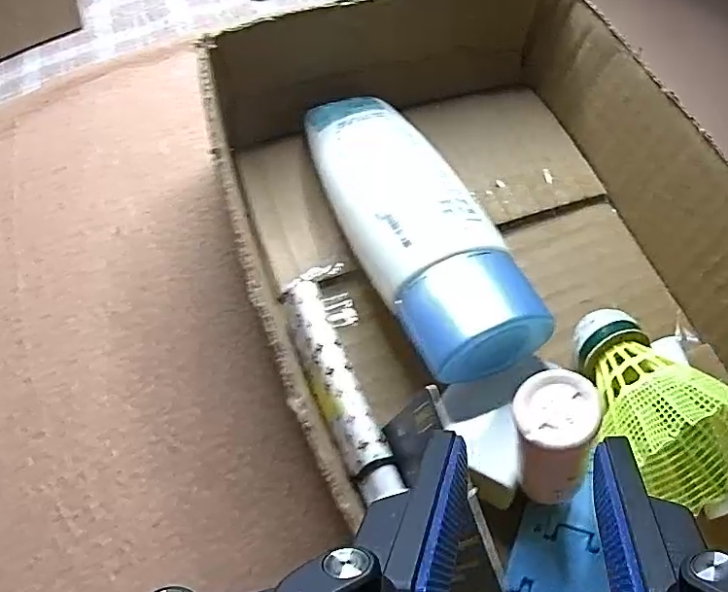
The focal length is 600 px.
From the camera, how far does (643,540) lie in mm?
79

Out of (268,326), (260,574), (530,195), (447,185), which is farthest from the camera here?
(530,195)

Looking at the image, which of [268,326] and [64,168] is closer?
[268,326]

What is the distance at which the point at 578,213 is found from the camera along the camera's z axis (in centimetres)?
25.2

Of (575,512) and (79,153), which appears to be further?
(79,153)

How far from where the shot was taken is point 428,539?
0.295 ft

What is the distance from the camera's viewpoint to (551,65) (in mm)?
267

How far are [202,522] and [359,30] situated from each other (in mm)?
200

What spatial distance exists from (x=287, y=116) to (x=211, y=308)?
90mm

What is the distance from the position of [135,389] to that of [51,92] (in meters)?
0.181

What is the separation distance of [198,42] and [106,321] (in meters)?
0.111

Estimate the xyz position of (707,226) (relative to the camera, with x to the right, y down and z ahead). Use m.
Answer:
(0.133, -0.028, 0.206)

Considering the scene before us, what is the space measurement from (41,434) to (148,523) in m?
0.056

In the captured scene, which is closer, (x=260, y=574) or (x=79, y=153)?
(x=260, y=574)

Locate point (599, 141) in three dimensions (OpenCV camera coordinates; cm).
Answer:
(10.5, -7.2, 25.2)

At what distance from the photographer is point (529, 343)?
18.4 cm

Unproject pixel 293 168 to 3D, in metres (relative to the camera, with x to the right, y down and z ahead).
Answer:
(-0.032, -0.054, 0.256)

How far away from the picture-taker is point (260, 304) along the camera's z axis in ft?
0.532

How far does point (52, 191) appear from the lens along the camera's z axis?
25.6 cm

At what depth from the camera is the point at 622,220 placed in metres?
0.250

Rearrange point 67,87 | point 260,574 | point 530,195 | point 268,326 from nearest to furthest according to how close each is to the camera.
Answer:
point 268,326
point 260,574
point 530,195
point 67,87

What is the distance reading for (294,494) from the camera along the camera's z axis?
198 millimetres

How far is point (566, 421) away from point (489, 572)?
0.046 m
